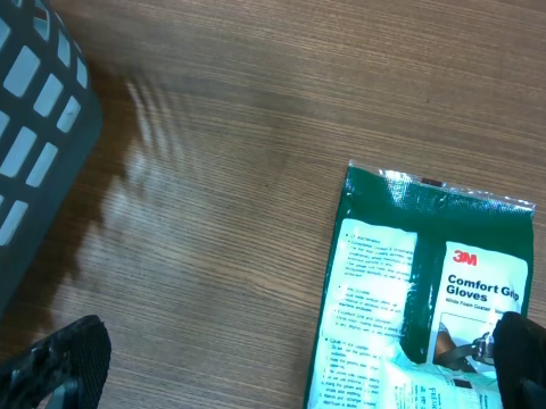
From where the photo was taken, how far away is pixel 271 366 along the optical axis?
24.2 centimetres

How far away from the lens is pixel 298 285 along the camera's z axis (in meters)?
0.25

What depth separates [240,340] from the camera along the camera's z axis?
0.25m

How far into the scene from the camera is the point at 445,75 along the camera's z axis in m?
0.28

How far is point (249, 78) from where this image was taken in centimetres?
29.1

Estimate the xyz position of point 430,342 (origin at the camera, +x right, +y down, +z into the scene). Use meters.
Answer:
(0.100, 0.088, 0.226)

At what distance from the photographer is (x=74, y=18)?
0.31 m

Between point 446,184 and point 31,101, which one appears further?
point 446,184

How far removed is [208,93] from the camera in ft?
0.95

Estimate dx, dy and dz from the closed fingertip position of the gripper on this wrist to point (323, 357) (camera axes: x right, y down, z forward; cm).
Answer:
(2.5, 6.1, 13.1)

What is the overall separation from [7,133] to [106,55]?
0.13m

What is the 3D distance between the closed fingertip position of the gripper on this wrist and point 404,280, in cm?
16.0

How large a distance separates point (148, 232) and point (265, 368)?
12.3cm

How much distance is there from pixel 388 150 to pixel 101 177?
0.695 feet

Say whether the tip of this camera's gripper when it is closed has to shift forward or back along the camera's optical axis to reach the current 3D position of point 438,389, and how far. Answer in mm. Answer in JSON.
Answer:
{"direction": "forward", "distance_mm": 93}

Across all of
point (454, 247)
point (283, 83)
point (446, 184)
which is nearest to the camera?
point (454, 247)

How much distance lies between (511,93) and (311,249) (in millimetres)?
202

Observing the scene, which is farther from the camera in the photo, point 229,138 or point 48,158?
point 229,138

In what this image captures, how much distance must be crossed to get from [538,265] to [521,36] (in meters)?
0.19

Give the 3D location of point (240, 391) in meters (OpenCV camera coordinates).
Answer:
(-0.020, 0.121, 0.240)

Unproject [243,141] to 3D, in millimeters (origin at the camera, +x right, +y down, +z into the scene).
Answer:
(-21, -47, 279)

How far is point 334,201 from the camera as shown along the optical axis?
26.5 cm

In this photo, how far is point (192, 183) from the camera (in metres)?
0.27

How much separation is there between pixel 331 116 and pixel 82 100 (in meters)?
0.17

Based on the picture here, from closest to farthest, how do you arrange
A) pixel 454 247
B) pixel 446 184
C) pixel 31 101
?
pixel 31 101
pixel 454 247
pixel 446 184

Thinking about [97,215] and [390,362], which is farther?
[97,215]

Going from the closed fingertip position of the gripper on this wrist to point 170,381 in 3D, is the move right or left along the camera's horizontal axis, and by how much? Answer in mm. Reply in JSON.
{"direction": "left", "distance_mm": 73}
